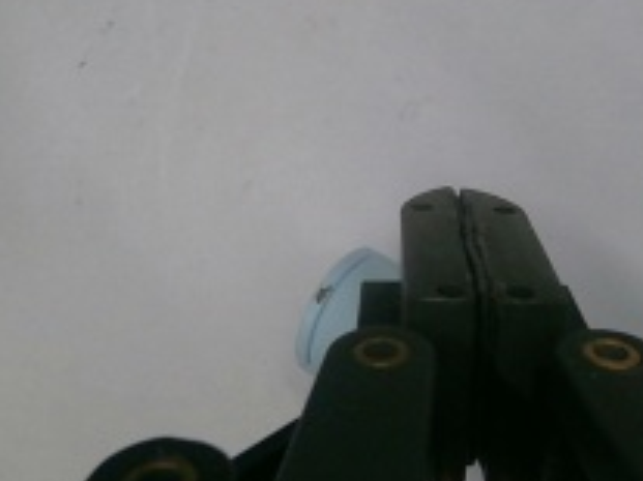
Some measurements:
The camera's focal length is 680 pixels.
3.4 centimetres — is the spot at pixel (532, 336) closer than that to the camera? no
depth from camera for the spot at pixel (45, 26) around 21.6 centimetres
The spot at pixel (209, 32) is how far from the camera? around 20.0 centimetres
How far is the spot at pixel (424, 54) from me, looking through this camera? around 18.0 centimetres
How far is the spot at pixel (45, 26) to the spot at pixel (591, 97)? around 16.4 centimetres
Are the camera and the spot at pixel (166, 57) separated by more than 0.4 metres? no
